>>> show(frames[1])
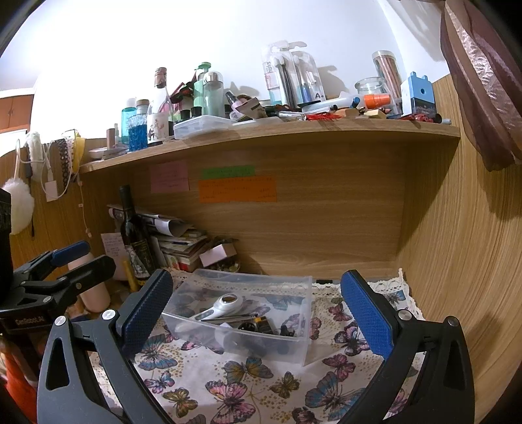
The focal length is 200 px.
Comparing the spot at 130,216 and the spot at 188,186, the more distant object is the spot at 188,186.
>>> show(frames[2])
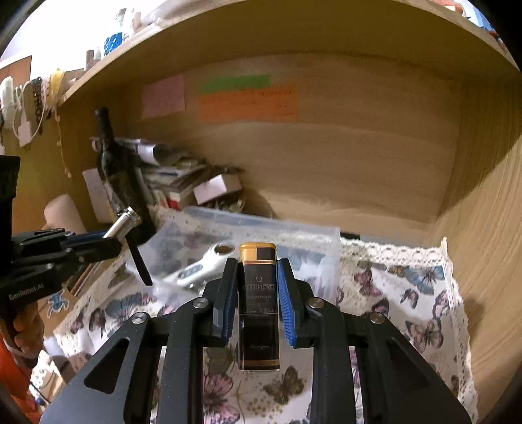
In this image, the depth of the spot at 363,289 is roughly 25.3 centimetres.
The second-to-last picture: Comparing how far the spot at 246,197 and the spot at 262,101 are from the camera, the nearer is the spot at 262,101.
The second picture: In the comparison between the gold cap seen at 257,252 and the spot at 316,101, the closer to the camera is the gold cap seen at 257,252.
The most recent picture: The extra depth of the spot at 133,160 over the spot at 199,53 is 7.0 centimetres.
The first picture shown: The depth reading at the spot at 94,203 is 42.0 centimetres.
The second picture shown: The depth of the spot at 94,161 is 36.5 centimetres.
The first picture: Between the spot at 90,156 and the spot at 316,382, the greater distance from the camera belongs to the spot at 90,156.
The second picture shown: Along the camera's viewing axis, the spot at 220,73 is 30.9 centimetres out.
